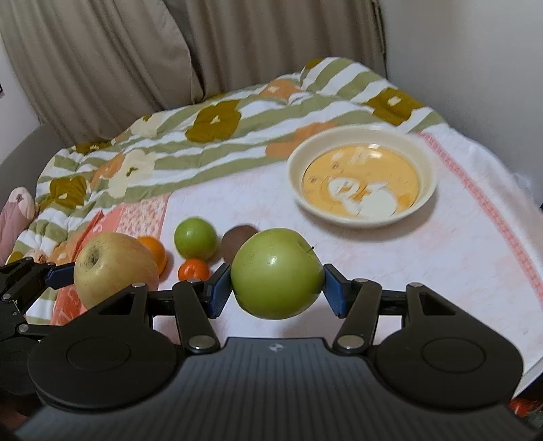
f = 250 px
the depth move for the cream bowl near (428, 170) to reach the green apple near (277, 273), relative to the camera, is closer
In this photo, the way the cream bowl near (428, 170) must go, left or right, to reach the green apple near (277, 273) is left.
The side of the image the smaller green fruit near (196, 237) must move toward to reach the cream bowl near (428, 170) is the right.
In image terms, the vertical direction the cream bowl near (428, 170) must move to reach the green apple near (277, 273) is down.
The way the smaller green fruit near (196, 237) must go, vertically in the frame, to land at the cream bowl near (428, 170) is up.
